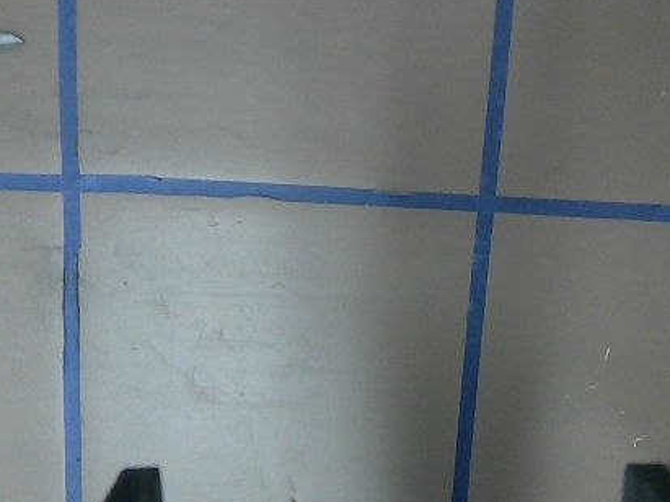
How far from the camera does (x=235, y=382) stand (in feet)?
1.473

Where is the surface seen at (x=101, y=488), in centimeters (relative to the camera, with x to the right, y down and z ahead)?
(-14.2, 14.4, 45.1)

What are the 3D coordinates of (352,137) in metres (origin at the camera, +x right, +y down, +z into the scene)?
(0.010, -0.065, 0.437)

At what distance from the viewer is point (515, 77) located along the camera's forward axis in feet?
1.428

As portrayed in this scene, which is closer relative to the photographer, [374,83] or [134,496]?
[134,496]

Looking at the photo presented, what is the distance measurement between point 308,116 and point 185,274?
0.386ft

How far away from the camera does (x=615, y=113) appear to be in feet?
1.442

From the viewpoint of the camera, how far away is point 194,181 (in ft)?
1.434

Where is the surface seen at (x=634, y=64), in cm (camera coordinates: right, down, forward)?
(17.2, -10.7, 43.9)

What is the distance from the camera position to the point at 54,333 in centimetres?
44.9

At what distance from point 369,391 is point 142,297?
146mm

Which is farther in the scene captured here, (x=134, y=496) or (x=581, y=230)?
(x=581, y=230)

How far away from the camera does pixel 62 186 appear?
43.5cm

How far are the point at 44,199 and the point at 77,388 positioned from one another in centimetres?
11.3

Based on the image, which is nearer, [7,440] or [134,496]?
[134,496]

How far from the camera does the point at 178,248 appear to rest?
0.445m

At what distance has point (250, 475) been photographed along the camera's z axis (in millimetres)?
451

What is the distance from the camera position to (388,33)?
43.3 centimetres

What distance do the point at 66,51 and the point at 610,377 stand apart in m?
0.366

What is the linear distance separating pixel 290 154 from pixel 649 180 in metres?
0.209

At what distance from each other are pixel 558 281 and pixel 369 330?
115 millimetres
